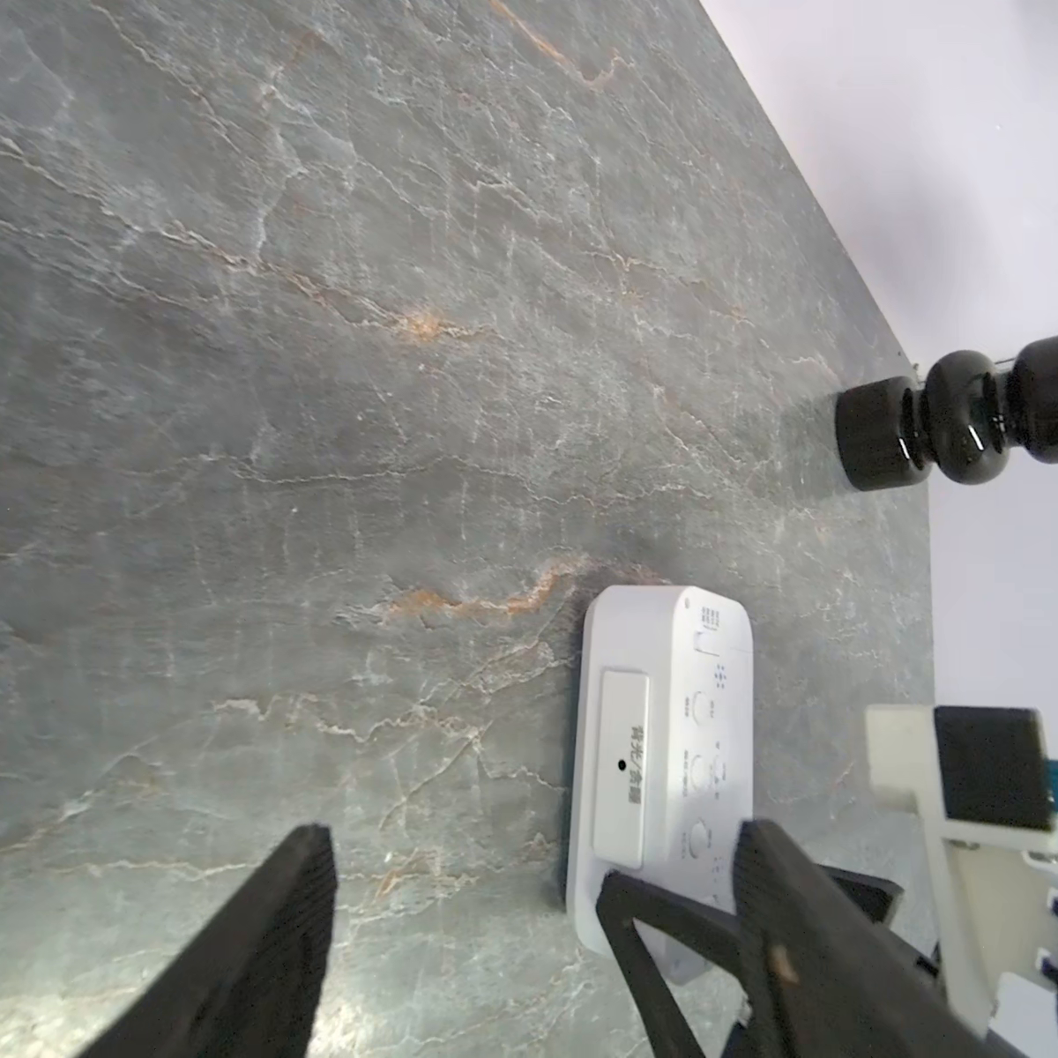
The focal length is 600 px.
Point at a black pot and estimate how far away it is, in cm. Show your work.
Location: (1053, 406)
Opposite edges: (971, 351), (994, 476)
Size in the image = √((994 - 971)² + (476 - 351)²) = 127 px
Real size ≈ 9.4 cm
Distance from the camera = focal length × real size / size in the image = 600 × 9.4 / 127 = 44.4 cm
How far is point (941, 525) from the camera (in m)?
0.706
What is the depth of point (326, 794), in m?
0.188
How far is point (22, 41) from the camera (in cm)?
15.5
